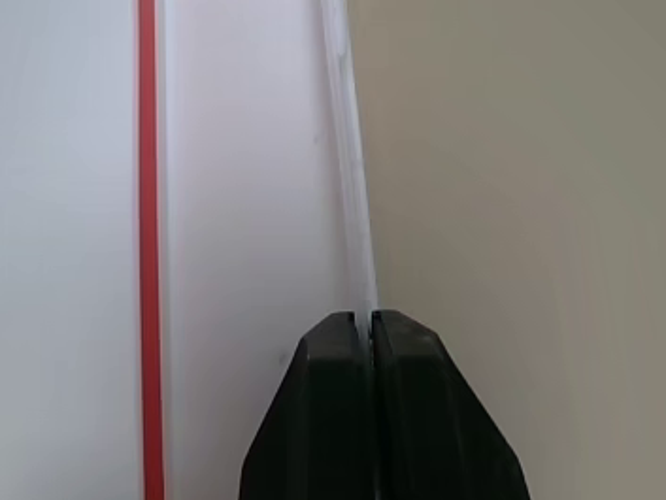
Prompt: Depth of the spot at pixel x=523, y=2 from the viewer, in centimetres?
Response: 15 centimetres.

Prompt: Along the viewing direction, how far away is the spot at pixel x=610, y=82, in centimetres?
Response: 15 centimetres.

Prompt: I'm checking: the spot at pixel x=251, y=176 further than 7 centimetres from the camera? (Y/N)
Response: Y.

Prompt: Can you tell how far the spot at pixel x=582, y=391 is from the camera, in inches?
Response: 5 inches.

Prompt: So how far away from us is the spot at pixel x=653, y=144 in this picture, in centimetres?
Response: 14 centimetres.

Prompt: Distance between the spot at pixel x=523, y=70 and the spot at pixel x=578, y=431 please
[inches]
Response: 3 inches.

